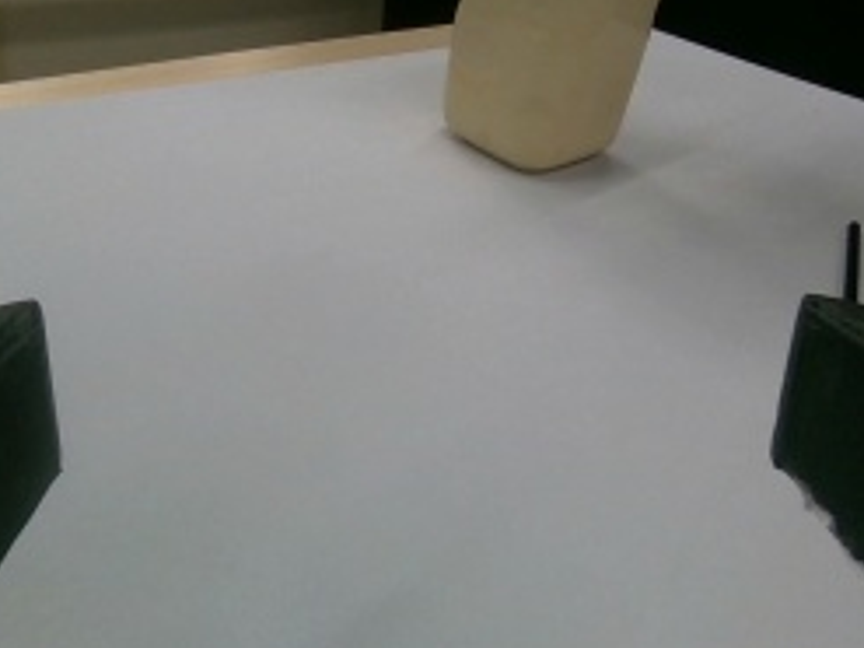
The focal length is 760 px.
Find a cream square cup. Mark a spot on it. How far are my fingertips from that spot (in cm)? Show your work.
Where the fingertips would meet: at (404, 328), depth ≈ 11.4 cm
Cream square cup: at (557, 5), depth ≈ 35.8 cm
Ahead = object depth − fingertip depth = 35.8 − 11.4 = 24.4 cm
Right of the fingertips ≈ 9.3 cm
Down from the fingertips ≈ -13.7 cm
Straight-line distance = √(ahead² + right² + down²) = √(24.4² + 9.3² + (-13.7)²) = 29.5 cm
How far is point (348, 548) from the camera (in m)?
0.204
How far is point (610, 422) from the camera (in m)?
0.254
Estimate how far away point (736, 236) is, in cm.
37.3
